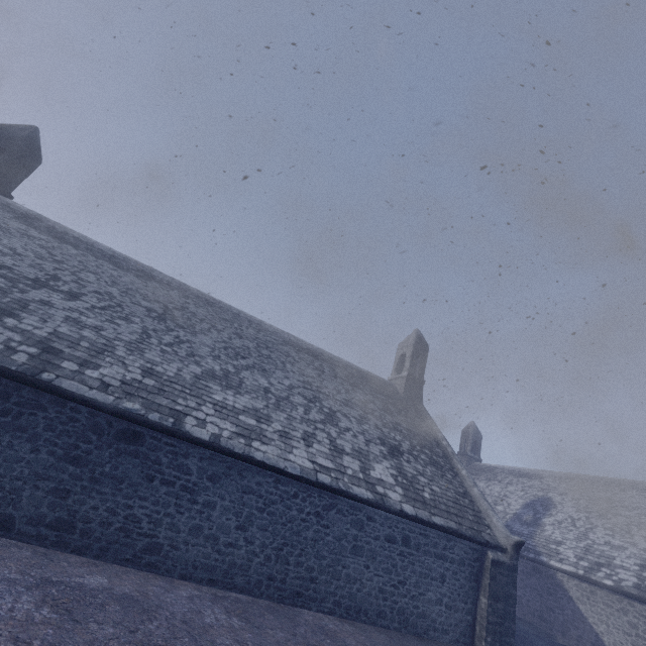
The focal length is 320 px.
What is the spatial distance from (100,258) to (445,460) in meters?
17.3

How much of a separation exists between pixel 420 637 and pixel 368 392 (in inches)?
347

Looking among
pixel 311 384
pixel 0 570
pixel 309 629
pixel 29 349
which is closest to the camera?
pixel 0 570

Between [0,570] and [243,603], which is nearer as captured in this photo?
[0,570]

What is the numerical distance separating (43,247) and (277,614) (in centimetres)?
1435

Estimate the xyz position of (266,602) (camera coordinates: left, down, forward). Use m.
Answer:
(1.35, 6.75, 7.81)

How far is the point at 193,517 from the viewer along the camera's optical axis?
25.5ft

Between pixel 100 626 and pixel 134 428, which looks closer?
pixel 100 626

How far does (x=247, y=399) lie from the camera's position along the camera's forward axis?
10539mm

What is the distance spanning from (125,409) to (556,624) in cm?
2208

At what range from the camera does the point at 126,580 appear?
21.2 ft

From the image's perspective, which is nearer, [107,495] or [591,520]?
[107,495]

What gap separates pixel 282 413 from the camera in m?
10.9

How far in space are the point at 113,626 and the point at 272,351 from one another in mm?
10072

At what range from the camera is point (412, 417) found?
53.1 feet

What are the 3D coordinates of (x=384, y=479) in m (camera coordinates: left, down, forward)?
(-2.02, 5.19, 10.69)

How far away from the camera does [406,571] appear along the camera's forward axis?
9.52m

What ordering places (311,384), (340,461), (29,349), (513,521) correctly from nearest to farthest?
(29,349) → (340,461) → (311,384) → (513,521)

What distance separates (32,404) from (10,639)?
180 inches

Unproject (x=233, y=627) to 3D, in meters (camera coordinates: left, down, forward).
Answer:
(1.70, 5.80, 6.15)

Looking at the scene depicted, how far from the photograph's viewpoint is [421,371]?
19.1 metres

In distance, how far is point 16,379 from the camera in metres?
7.05

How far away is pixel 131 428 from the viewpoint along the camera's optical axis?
779cm
